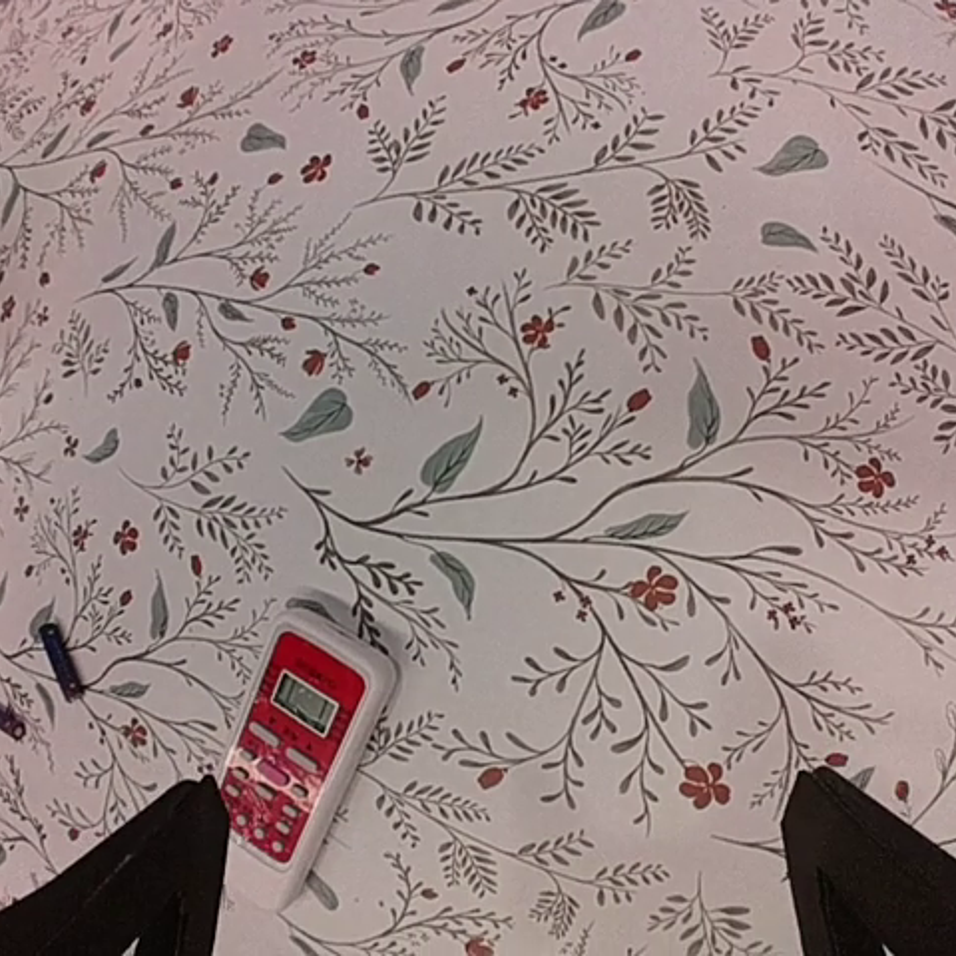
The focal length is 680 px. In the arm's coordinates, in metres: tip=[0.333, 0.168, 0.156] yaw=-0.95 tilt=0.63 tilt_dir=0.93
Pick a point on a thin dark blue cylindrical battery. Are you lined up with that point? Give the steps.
Thin dark blue cylindrical battery: at (50, 636)
Going straight down, the gripper lands at: (592, 683)
Offset right in the image ~ -0.274 m
Offset up in the image ~ 0.007 m
Image right, in the arm's axes = (cos(yaw), sin(yaw)) = (cos(-0.95), sin(-0.95)) = (0.582, -0.813)
Image up, in the arm's axes = (-sin(yaw), cos(yaw)) = (0.813, 0.582)
Move = offset right * image right + offset up * image up = -0.274 * (0.582, -0.813) + 0.007 * (0.813, 0.582) = (-0.154, 0.227) m
Target = tip + move = (0.333, 0.168) + (-0.154, 0.227) = (0.179, 0.395) m
Distance to move = sqrt((-0.154)**2 + 0.227**2) = 0.274 m
Lined up (within 0.02 m)? 0.274 >= 0.02, so no
